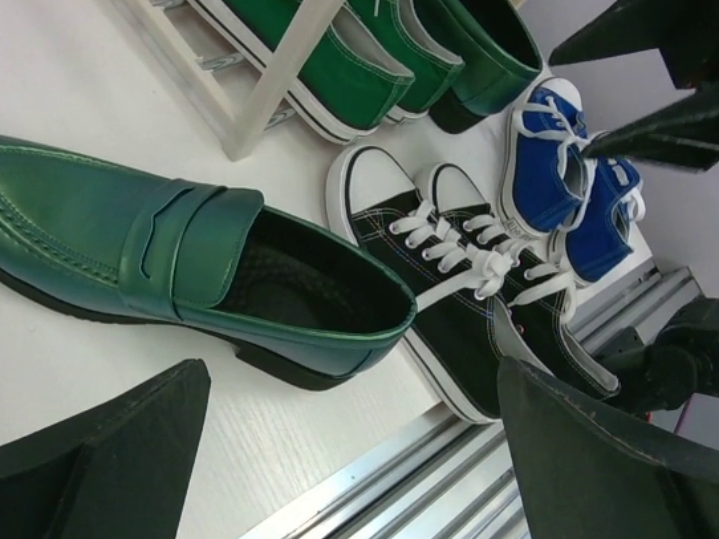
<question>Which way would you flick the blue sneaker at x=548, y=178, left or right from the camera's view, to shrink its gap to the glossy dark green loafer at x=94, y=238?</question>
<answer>left</answer>
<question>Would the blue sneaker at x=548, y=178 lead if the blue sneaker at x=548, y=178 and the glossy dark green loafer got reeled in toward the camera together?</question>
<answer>no</answer>
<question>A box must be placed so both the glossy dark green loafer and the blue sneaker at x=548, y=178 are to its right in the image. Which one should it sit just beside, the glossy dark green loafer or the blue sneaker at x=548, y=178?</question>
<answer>the glossy dark green loafer</answer>
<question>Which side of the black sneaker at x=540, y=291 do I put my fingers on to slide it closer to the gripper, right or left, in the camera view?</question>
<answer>right</answer>
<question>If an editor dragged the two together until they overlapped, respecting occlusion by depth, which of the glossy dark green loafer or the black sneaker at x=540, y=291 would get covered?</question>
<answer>the black sneaker</answer>
